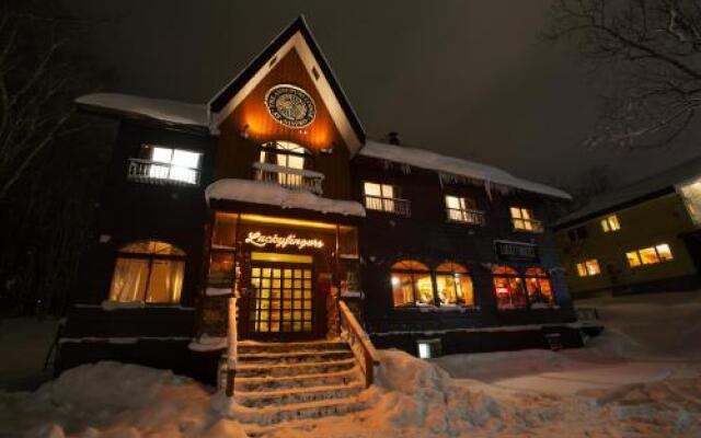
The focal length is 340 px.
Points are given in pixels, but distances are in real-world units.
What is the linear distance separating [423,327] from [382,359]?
483cm

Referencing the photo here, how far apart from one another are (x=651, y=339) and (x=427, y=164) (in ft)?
40.8

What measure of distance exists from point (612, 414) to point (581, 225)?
27738mm

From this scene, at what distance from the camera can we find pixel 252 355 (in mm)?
8289

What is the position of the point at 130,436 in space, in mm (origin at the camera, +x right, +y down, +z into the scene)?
(-3511, 3476, 5488)

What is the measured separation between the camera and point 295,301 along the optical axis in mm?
11961

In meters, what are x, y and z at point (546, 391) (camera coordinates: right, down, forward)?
(4.53, 4.00, 7.96)

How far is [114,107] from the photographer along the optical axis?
10.8 m

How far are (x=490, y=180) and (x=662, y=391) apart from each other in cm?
1092

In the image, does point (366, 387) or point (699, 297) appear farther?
point (699, 297)

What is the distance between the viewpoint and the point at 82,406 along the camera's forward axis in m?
7.13

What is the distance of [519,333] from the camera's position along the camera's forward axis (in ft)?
49.0

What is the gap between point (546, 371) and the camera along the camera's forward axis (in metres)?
11.0

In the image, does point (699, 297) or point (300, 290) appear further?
point (699, 297)

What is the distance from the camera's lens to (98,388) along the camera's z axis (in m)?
7.76

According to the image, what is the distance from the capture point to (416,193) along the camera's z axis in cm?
1555

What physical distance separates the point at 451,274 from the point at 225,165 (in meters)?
10.1

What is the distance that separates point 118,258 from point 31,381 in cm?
443

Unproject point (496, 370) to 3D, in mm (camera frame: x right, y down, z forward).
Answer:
(4865, 5047, 11422)

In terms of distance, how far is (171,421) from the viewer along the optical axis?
6156mm

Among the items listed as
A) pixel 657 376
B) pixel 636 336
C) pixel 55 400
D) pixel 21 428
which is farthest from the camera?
pixel 636 336

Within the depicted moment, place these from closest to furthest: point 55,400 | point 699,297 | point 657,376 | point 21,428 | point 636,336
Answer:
point 21,428, point 55,400, point 657,376, point 636,336, point 699,297

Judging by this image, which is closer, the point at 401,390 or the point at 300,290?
the point at 401,390
